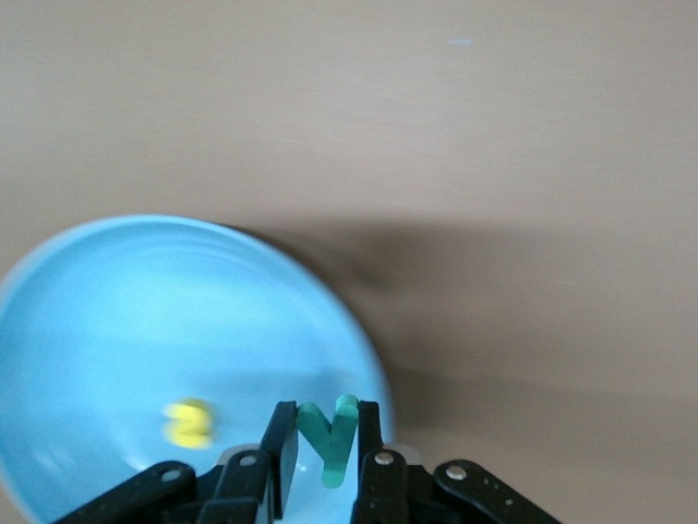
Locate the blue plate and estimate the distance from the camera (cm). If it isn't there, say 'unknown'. (98, 328), 21.1 centimetres
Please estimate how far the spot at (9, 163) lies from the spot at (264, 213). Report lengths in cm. Approximately 12.9 centimetres.
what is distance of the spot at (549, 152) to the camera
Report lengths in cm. Its depth is about 18.4 centimetres.
